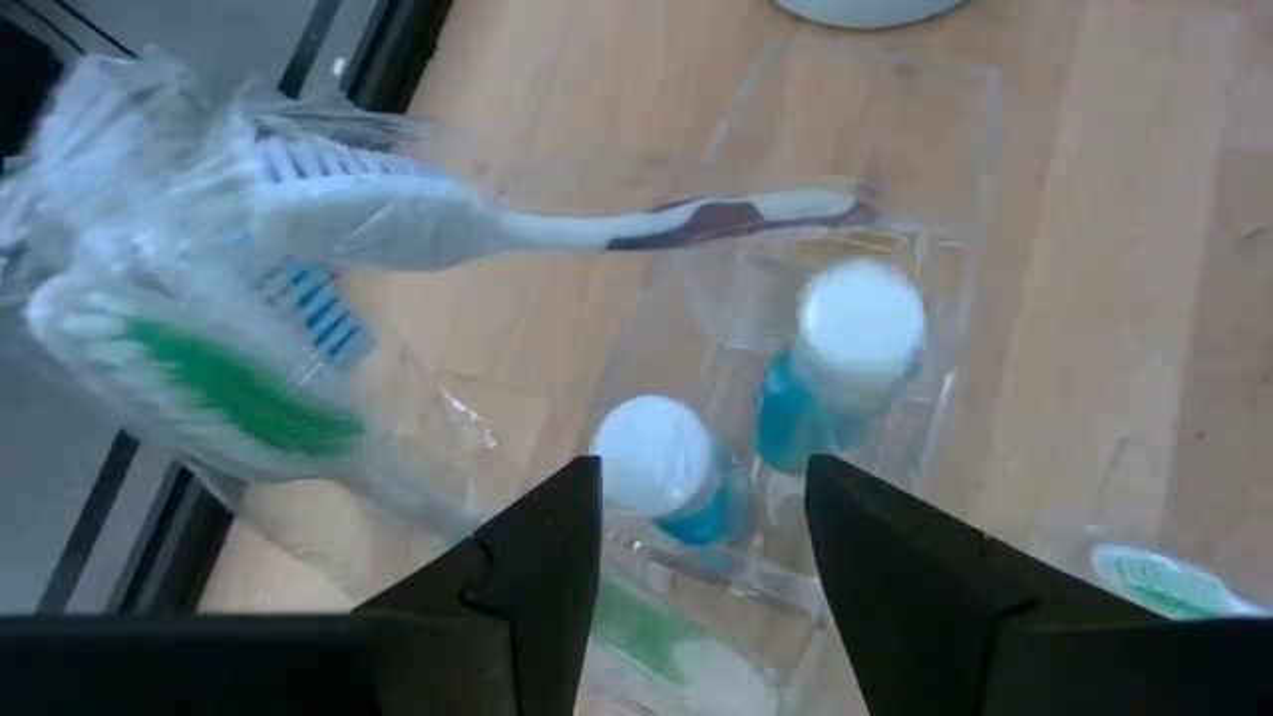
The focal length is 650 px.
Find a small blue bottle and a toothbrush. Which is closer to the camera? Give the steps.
Small blue bottle: pixel (838, 376), depth ≈ 11.5 cm
Toothbrush: pixel (1174, 587), depth ≈ 16.2 cm
Compare the depths: 11.5 < 16.2
Closer: small blue bottle
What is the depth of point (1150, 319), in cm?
18.8
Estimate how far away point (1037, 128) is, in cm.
21.0
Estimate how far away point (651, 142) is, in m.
0.24
